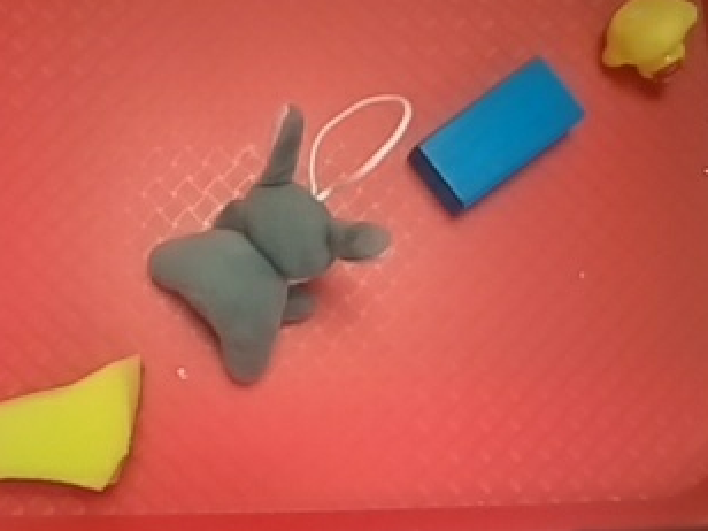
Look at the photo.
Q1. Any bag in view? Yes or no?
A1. no

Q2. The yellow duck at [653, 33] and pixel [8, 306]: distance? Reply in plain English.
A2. About 10.2 in, straight-line.

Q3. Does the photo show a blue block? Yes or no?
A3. yes

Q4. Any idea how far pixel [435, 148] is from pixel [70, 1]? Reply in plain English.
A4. Looks like 6.0 in.

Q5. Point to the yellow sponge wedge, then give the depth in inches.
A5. [60, 431], 9.5 in

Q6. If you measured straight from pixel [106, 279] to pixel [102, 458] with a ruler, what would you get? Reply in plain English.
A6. About 2.8 in apart.

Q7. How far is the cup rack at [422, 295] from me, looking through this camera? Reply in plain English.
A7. I can't answer that: there isn't a cup rack in the photo.

